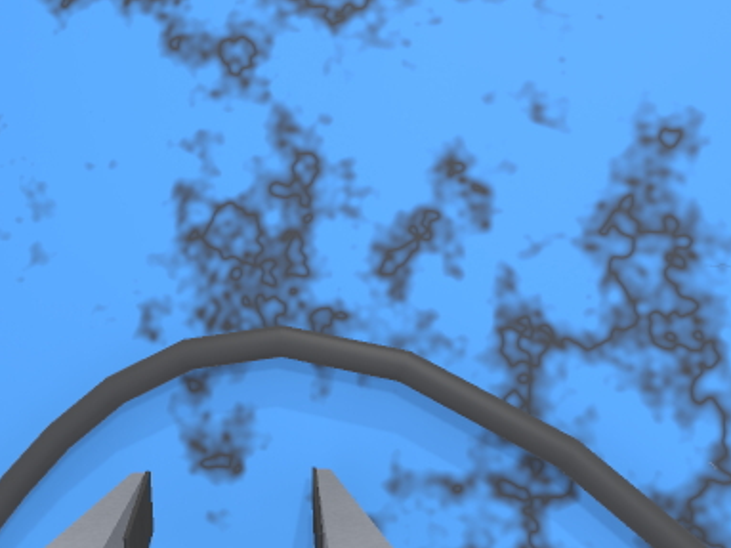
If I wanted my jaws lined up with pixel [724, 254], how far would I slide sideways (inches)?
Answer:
3.4 to the right
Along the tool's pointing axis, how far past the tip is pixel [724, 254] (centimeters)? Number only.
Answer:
0.5
